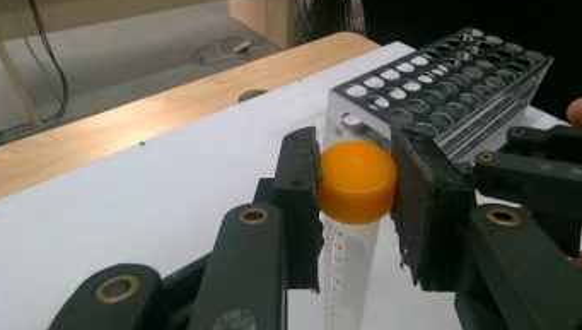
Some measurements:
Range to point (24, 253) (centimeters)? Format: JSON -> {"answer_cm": 27.5}
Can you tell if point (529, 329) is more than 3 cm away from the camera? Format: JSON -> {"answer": true}
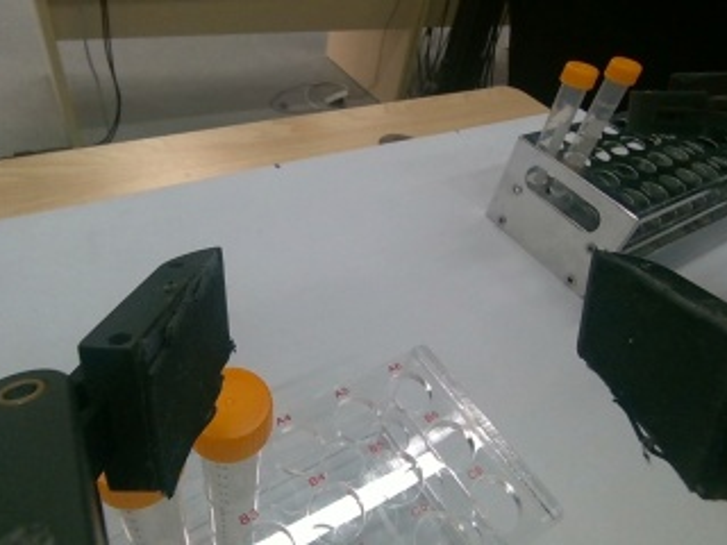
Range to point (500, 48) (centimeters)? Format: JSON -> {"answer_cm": 156.1}
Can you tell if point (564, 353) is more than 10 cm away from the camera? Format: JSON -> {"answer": true}
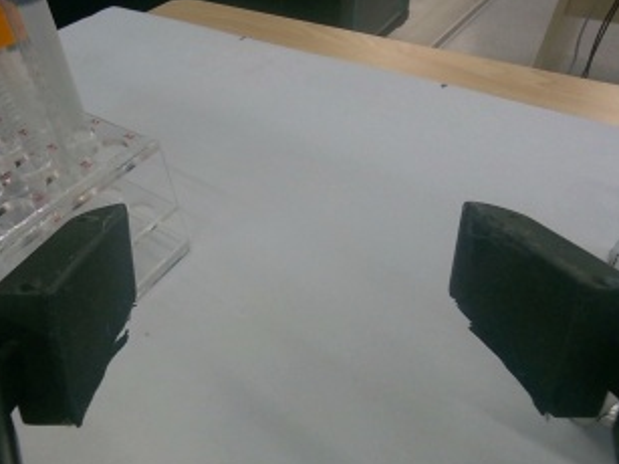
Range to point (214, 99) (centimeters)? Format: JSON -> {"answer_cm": 34.3}
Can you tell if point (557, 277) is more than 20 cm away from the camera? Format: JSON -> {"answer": false}
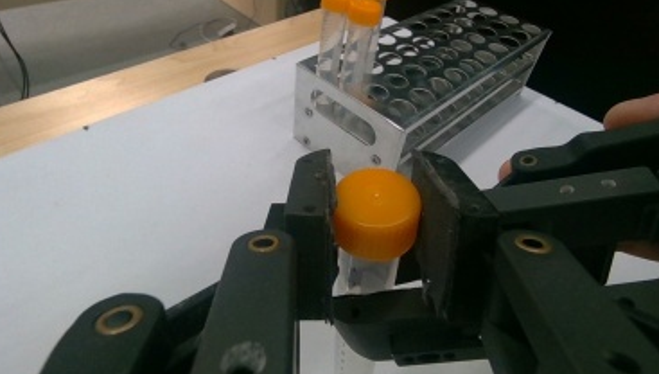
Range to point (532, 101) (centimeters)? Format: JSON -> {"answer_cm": 42.2}
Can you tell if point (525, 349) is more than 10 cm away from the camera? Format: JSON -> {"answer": false}
